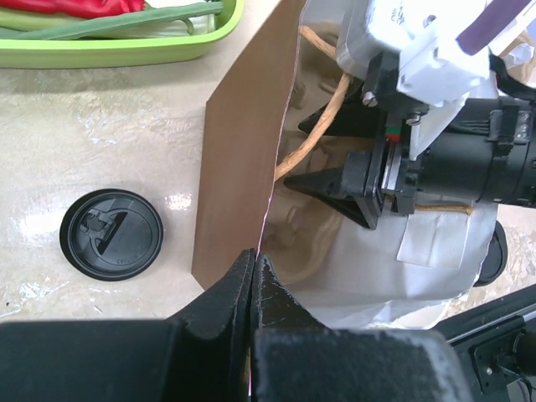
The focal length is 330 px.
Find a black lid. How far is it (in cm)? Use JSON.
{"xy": [112, 229], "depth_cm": 33.5}
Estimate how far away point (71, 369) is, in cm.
3.1
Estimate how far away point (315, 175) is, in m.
0.226
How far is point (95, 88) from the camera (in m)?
0.372
